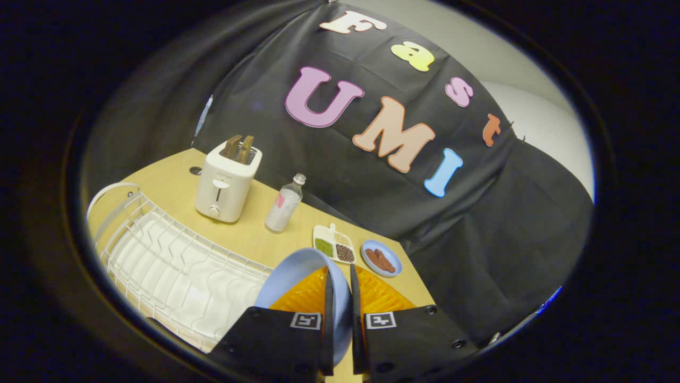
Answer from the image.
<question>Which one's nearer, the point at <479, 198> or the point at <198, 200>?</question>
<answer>point at <198, 200></answer>
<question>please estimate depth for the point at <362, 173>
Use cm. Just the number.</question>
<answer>79.4</answer>
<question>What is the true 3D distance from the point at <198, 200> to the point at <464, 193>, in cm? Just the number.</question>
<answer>120.2</answer>
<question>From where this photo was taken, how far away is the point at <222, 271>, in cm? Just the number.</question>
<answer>24.8</answer>
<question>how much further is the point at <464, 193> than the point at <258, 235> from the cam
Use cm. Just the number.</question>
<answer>43.9</answer>
